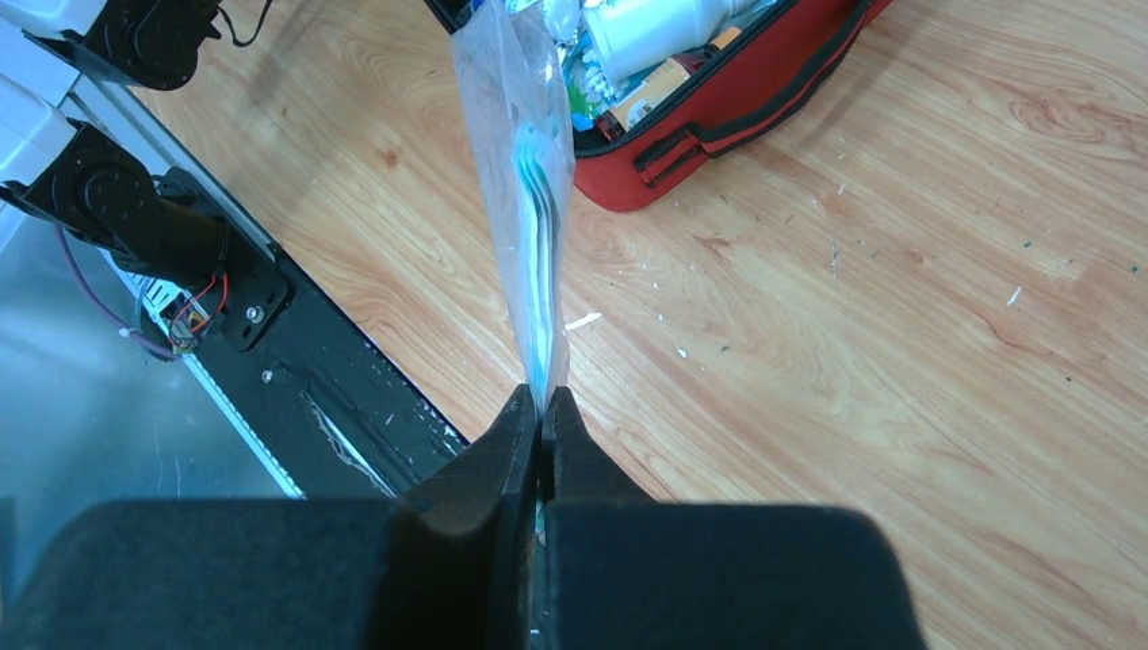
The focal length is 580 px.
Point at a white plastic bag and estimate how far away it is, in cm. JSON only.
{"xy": [512, 87], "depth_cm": 13.1}
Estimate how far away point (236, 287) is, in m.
0.482
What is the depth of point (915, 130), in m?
0.333
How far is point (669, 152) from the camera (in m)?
0.312
